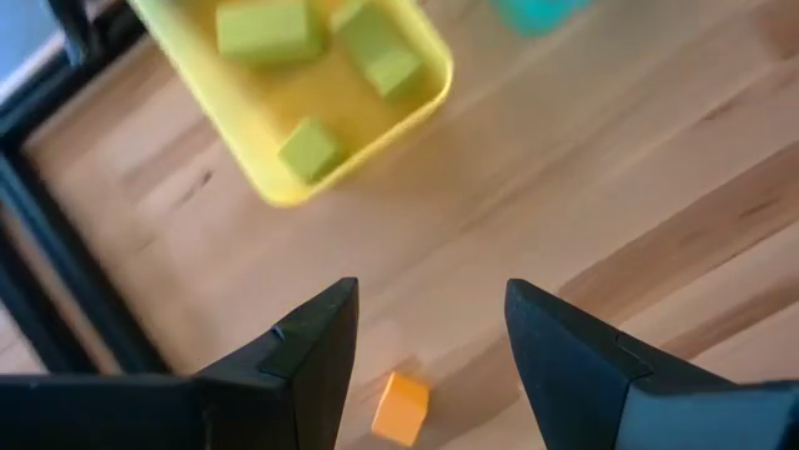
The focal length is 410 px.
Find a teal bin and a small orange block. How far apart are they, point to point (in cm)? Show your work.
Teal bin: at (533, 20), depth ≈ 23.2 cm
Small orange block: at (401, 414), depth ≈ 26.3 cm
Offset in the image plane ≈ 25.3 cm
Depth offset = 26.3 − 23.2 = 3.1 cm
Total distance = √(offset in the image plane² + depth offset²) = √(25.3² + 3.1²) = 25.5 cm
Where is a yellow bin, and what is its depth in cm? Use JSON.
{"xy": [256, 101], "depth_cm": 28.8}
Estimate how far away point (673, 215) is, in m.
0.25
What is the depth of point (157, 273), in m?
0.30
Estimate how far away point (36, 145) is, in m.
0.31
